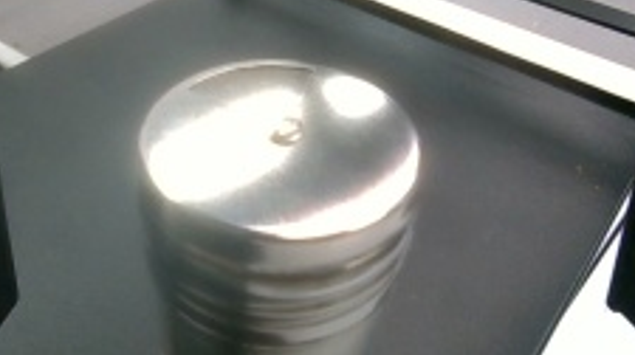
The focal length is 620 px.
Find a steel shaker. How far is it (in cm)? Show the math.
Location: (280, 142)
Opposite edges: (156, 276), (393, 276)
Size in pixels = 393 - 156 = 237 px
Physical size ≈ 3.4 cm
Distance = focal length * physical size / size in pixels = 620 * 3.4 / 237 = 8.9 cm
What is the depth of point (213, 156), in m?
0.080
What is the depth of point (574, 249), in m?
0.176
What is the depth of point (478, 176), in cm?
19.7
